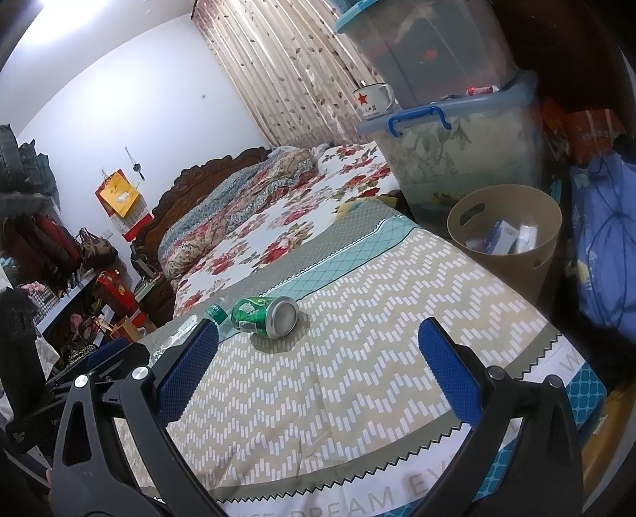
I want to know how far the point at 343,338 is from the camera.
1.0ft

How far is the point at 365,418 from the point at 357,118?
5.2ft

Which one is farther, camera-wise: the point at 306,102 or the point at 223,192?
the point at 223,192

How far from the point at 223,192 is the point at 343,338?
6.9ft

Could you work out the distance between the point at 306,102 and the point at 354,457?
6.3ft

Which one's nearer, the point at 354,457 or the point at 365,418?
the point at 354,457

